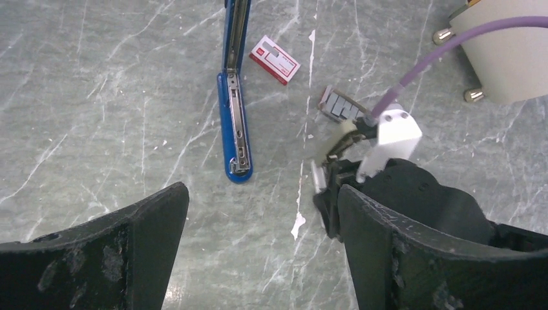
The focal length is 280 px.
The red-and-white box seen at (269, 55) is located 30.1 centimeters from the end effector's fingertips.
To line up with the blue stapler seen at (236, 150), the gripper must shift left.
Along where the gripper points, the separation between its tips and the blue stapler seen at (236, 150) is 15.3 centimeters.
